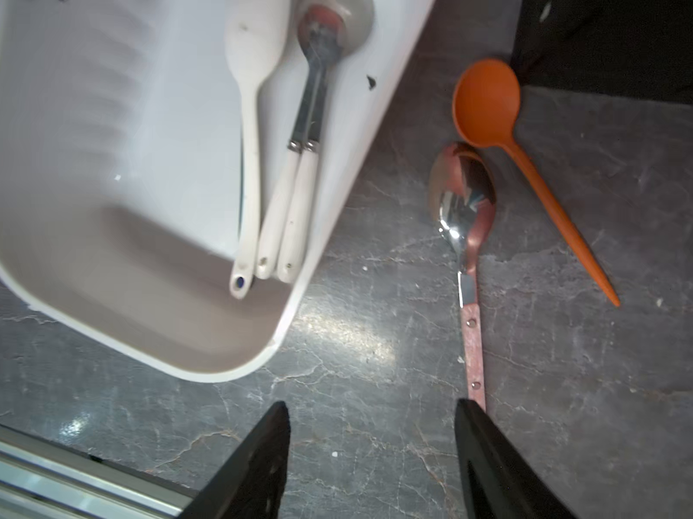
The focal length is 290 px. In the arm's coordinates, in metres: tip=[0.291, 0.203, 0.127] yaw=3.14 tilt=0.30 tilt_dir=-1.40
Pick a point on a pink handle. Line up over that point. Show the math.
Pink handle: pixel (471, 316)
Going straight down, the gripper lands at: (383, 301)
Offset right in the image ~ 0.060 m
Offset up in the image ~ -0.005 m
Image right, in the arm's axes = (cos(yaw), sin(yaw)) = (cos(3.14), sin(3.14)) = (-1.000, 0.002)
Image up, in the arm's axes = (-sin(yaw), cos(yaw)) = (-0.002, -1.000)
Move = offset right * image right + offset up * image up = 0.060 * (-1.000, 0.002) + (-0.005) * (-0.002, -1.000) = (-0.060, 0.005) m
Goal = tip + move = (0.291, 0.203) + (-0.060, 0.005) = (0.231, 0.208) m
Length of the move = sqrt((-0.060)**2 + 0.005**2) = 0.060 m
Lined up before the move (within 0.02 m)? 0.060 >= 0.02, so no
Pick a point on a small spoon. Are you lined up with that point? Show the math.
Small spoon: pixel (462, 191)
Going straight down, the gripper lands at: (383, 301)
Offset right in the image ~ 0.050 m
Offset up in the image ~ 0.072 m
Image right, in the arm's axes = (cos(yaw), sin(yaw)) = (cos(3.14), sin(3.14)) = (-1.000, 0.002)
Image up, in the arm's axes = (-sin(yaw), cos(yaw)) = (-0.002, -1.000)
Move = offset right * image right + offset up * image up = 0.050 * (-1.000, 0.002) + 0.072 * (-0.002, -1.000) = (-0.050, -0.072) m
Goal = tip + move = (0.291, 0.203) + (-0.050, -0.072) = (0.241, 0.131) m
Length of the move = sqrt((-0.050)**2 + (-0.072)**2) = 0.088 m
Lined up (within 0.02 m)? 0.088 >= 0.02, so no
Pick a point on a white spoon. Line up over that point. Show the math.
White spoon: pixel (257, 18)
Going straight down, the gripper lands at: (383, 301)
Offset right in the image ~ -0.069 m
Offset up in the image ~ 0.157 m
Image right, in the arm's axes = (cos(yaw), sin(yaw)) = (cos(3.14), sin(3.14)) = (-1.000, 0.002)
Image up, in the arm's axes = (-sin(yaw), cos(yaw)) = (-0.002, -1.000)
Move = offset right * image right + offset up * image up = -0.069 * (-1.000, 0.002) + 0.157 * (-0.002, -1.000) = (0.069, -0.157) m
Goal = tip + move = (0.291, 0.203) + (0.069, -0.157) = (0.360, 0.046) m
Length of the move = sqrt(0.069**2 + (-0.157)**2) = 0.171 m
Lined up before the move (within 0.02 m)? 0.171 >= 0.02, so no
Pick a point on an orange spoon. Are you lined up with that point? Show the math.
Orange spoon: pixel (488, 94)
Going straight down, the gripper lands at: (383, 301)
Offset right in the image ~ 0.061 m
Offset up in the image ~ 0.124 m
Image right, in the arm's axes = (cos(yaw), sin(yaw)) = (cos(3.14), sin(3.14)) = (-1.000, 0.002)
Image up, in the arm's axes = (-sin(yaw), cos(yaw)) = (-0.002, -1.000)
Move = offset right * image right + offset up * image up = 0.061 * (-1.000, 0.002) + 0.124 * (-0.002, -1.000) = (-0.061, -0.124) m
Goal = tip + move = (0.291, 0.203) + (-0.061, -0.124) = (0.230, 0.079) m
Length of the move = sqrt((-0.061)**2 + (-0.124)**2) = 0.138 m
Lined up (within 0.02 m)? 0.138 >= 0.02, so no
